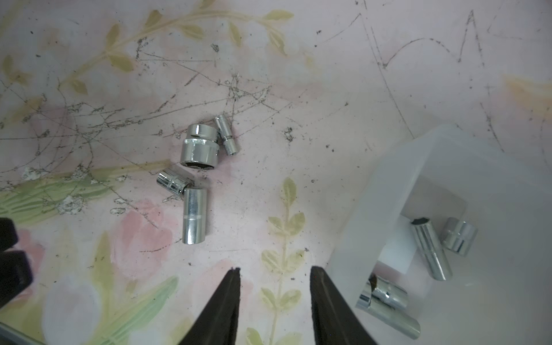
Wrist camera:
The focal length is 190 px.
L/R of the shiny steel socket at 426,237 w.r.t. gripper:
right
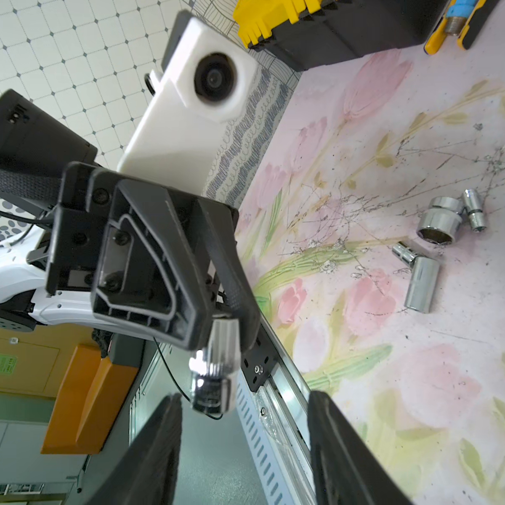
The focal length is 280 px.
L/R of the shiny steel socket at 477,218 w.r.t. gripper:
right
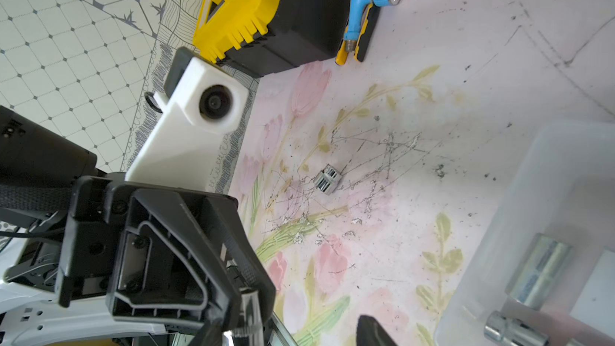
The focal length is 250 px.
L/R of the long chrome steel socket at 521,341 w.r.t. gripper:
right
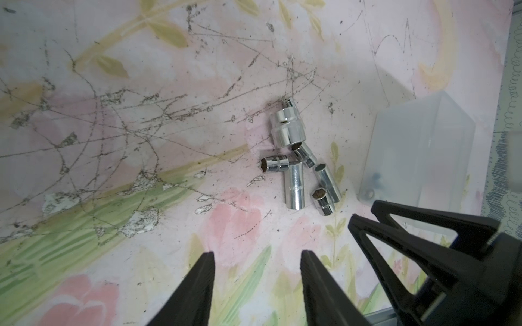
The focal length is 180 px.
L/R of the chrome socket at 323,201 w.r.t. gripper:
right
